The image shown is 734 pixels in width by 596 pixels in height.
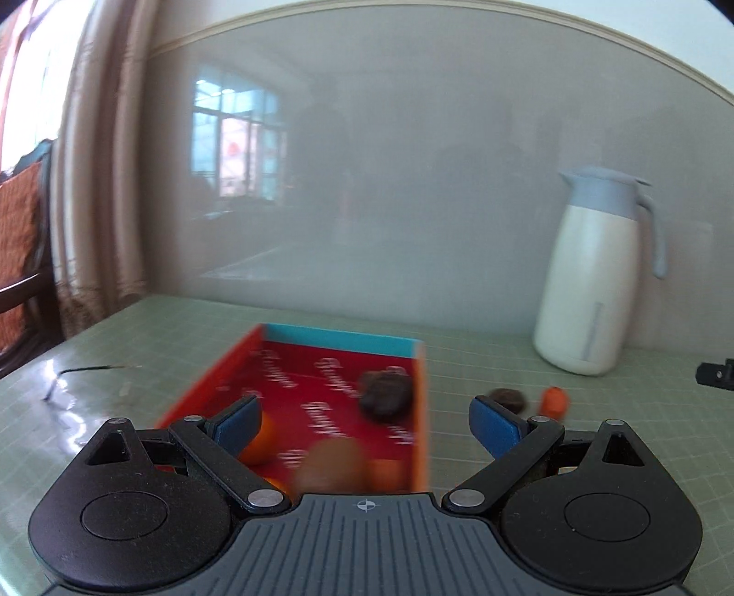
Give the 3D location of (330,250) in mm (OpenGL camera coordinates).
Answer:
(-57, 75, -540)

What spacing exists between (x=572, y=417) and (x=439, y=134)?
41.0cm

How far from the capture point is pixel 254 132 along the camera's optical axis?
0.508 metres

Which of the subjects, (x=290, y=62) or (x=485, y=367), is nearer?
(x=485, y=367)

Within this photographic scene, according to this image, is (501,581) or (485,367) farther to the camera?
(485,367)

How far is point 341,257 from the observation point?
53.9 cm

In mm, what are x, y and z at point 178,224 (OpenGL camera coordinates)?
(-366, 148, -585)

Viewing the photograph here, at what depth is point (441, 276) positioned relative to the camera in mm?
513

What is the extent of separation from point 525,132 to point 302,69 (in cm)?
36.1

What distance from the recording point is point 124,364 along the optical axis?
0.330 metres

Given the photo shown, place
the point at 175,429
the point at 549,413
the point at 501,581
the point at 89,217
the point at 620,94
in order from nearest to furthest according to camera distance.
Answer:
the point at 501,581 < the point at 175,429 < the point at 549,413 < the point at 620,94 < the point at 89,217

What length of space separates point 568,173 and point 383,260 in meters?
0.301

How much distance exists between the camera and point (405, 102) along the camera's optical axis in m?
0.449

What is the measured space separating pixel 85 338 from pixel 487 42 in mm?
740

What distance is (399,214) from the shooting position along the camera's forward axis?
501 millimetres

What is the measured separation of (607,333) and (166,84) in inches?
33.91

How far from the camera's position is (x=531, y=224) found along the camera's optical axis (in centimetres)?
46.0

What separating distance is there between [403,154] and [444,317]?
0.845ft

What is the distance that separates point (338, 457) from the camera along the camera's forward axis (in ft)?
0.624

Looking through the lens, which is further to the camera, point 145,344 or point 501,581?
point 145,344

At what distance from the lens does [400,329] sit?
1.609 ft

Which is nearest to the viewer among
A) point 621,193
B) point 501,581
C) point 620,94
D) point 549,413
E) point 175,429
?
point 501,581

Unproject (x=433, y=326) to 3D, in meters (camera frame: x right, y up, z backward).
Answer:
(0.097, -0.042, -0.497)
